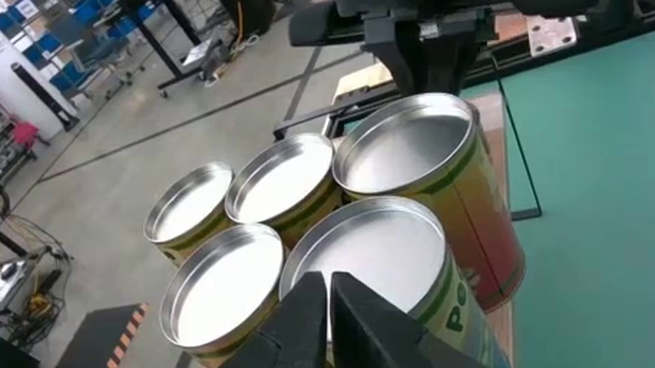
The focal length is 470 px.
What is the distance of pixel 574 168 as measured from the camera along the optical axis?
1.566ft

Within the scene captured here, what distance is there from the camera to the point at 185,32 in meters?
4.54

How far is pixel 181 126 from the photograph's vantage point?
12.074 feet

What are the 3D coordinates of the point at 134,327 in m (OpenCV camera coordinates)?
(-0.903, 0.668, 2.055)

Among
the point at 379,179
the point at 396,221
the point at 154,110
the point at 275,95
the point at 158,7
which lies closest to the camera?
the point at 396,221

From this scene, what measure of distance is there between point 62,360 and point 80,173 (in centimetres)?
235.2

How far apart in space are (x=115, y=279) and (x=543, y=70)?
2.45m

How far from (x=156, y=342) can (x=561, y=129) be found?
1853 mm

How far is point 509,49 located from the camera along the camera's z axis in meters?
0.66

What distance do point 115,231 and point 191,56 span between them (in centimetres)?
221.4

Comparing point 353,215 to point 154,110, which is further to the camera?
point 154,110

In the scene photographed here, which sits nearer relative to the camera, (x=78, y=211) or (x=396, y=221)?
(x=396, y=221)

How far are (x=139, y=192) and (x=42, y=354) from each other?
4.038 ft

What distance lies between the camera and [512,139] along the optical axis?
21.46 inches

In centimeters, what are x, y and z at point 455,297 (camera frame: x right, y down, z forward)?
(4.4, 4.0, 16.5)

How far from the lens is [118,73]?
17.706 feet

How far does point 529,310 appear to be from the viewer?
15.41 inches

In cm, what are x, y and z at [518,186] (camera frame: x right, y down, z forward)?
(19.2, 0.4, 49.1)

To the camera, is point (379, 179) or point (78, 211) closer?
point (379, 179)

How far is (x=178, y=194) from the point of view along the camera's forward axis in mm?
306

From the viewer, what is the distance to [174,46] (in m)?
4.96

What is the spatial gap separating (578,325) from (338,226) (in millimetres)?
266

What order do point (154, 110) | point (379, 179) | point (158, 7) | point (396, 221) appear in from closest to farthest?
point (396, 221) → point (379, 179) → point (154, 110) → point (158, 7)
